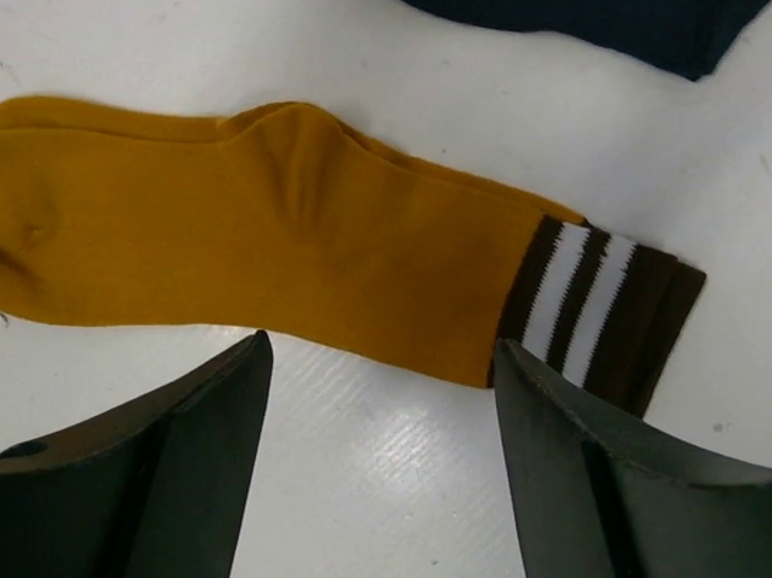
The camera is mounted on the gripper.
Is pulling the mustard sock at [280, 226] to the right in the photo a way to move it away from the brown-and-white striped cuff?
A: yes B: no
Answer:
B
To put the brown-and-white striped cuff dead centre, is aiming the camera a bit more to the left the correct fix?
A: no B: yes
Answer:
A
